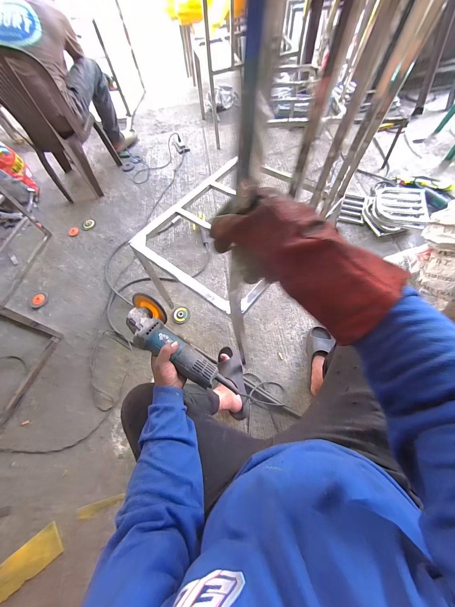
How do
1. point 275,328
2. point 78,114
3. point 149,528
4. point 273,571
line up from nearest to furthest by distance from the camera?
point 273,571
point 149,528
point 275,328
point 78,114

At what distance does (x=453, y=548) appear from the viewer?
157mm

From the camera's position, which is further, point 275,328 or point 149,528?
point 275,328

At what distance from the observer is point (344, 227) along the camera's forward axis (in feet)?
4.42

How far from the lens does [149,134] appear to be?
198.0 cm

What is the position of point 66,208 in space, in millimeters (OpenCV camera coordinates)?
(-1152, -679, 1615)

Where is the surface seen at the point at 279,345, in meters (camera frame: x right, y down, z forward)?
(0.247, 0.197, 1.074)

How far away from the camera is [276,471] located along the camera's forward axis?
34.2 cm

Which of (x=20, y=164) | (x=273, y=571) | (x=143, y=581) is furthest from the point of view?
(x=20, y=164)

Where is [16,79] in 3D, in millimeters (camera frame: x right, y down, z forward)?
(-1014, -1076, 1086)

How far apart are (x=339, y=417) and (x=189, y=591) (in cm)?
34.3

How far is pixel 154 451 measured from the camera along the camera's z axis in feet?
1.32

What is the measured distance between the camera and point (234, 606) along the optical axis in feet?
0.62

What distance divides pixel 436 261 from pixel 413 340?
103.3cm

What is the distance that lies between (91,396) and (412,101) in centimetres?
295.0

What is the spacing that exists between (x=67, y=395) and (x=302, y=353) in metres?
1.11

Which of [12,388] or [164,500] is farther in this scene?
[12,388]

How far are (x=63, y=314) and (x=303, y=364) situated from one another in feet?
4.21

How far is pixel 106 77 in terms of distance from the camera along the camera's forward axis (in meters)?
1.79

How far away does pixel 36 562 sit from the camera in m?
0.80

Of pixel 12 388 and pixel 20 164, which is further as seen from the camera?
pixel 20 164

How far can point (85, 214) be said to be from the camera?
1.58 metres

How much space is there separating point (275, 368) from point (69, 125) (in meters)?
1.79
